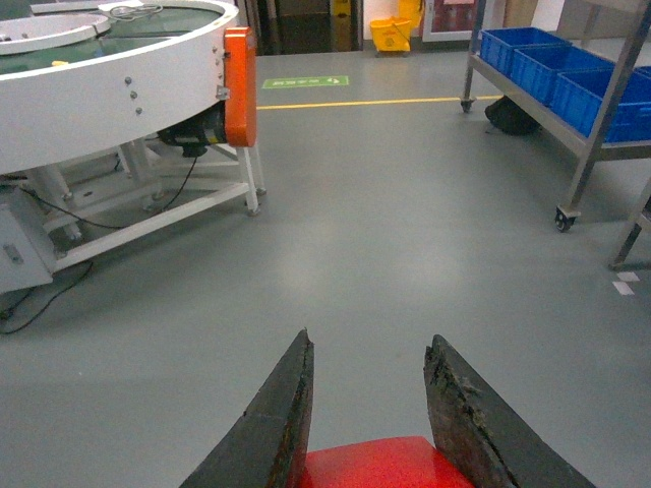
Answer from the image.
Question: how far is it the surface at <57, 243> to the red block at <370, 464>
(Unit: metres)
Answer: ~2.14 m

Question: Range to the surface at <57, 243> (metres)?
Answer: ~1.83 m

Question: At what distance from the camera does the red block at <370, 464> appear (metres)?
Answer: ~0.08 m

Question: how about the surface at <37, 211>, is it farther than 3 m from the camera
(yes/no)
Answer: No

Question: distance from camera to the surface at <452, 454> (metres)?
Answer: ~0.08 m

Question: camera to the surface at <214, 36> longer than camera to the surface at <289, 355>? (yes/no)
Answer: Yes

